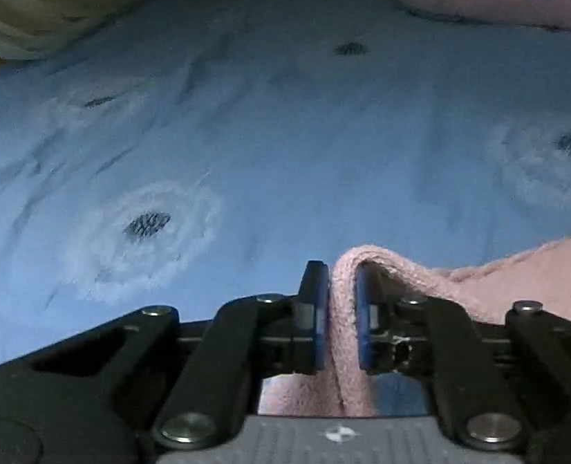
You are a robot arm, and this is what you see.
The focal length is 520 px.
Estimate how far the point at (228, 87) lies from the point at (529, 227) in the physical scene. I need it in cm. Use a full sentence.
Answer:
A string stretched from the point at (529, 227) to the point at (228, 87) would measure 41.8 centimetres.
is the point at (152, 295) further away than 60 centimetres from cam
Answer:
No
So how far is the point at (225, 124) from the point at (375, 198)? I need it in cm. Use a full sentence.
Answer:
The straight-line distance between the point at (225, 124) and the point at (375, 198) is 21.1 centimetres.
From the camera's point of view, is the point at (529, 227) more than 50 centimetres away?
Answer:
No
How far from the camera would you say the point at (375, 198) is? I need it in cm. Use a full sentence.
Answer:
The distance between the lens and the point at (375, 198) is 41.2 centimetres.
Compute the depth of the point at (491, 3) in camera coordinates. I need it in cm. Use a full sentence.
Answer:
From where the picture was taken, the point at (491, 3) is about 72.7 centimetres away.
Estimate how far from the lens the point at (225, 124) is. I need it in cm. Use a full sentence.
Answer:
In camera coordinates, the point at (225, 124) has a depth of 54.6 centimetres.
